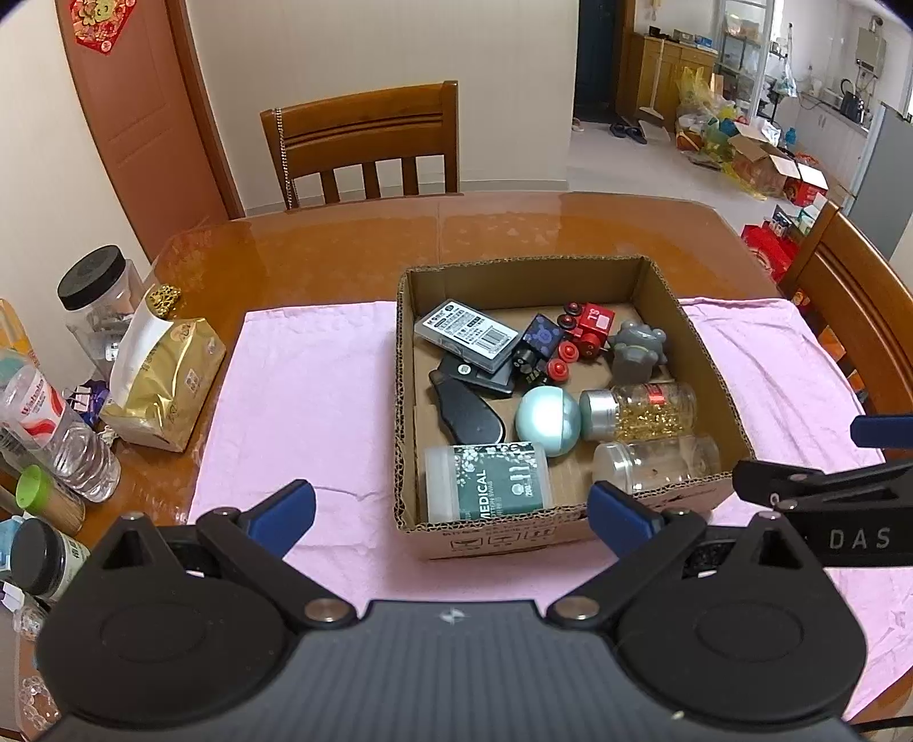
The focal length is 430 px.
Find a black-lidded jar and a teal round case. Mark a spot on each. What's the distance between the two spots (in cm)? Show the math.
Black-lidded jar: at (100, 291), depth: about 31.8 cm
Teal round case: at (547, 419), depth: about 31.1 cm
Offset across the image: about 45.0 cm
Depth offset = 31.8 - 31.1 = 0.7 cm
Distance = sqrt(offset across the image^2 + depth offset^2) = sqrt(45.0^2 + 0.7^2) = 45.0 cm
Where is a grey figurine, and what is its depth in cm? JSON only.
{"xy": [636, 351], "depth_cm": 32.7}
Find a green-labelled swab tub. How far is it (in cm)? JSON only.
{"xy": [485, 482], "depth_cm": 26.8}
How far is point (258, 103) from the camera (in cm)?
155.5
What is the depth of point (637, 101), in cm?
277.0
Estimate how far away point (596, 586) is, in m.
0.065
